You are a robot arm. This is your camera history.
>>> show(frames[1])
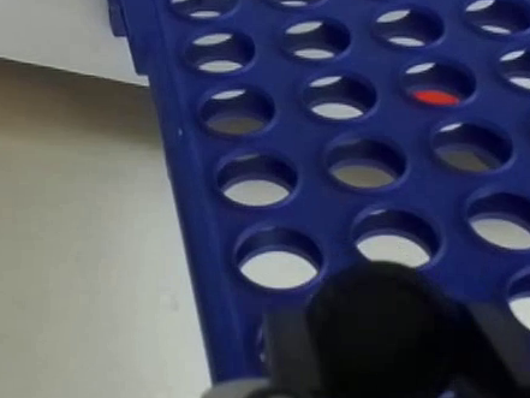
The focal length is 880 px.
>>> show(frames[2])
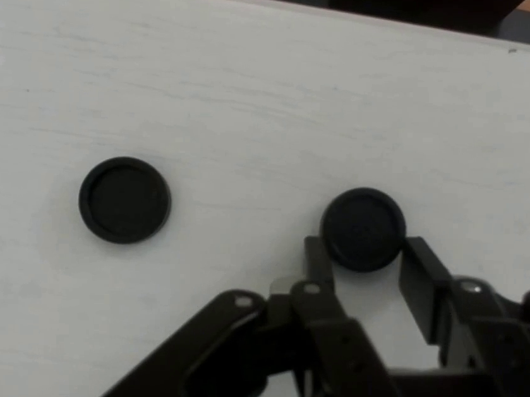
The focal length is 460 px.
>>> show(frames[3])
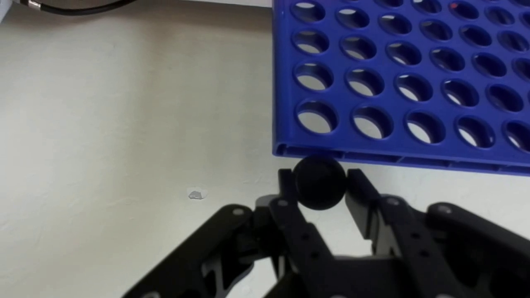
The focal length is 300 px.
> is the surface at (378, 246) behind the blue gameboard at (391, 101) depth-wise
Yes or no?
no
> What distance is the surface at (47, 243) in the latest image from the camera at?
26.7 centimetres
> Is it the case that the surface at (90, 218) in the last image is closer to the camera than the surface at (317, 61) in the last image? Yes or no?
no
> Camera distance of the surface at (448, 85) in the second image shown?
17.7 centimetres
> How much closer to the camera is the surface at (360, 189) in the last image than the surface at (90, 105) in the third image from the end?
32.1 centimetres
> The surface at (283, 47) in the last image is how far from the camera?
18.3 centimetres
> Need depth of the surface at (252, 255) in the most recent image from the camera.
12.0 centimetres
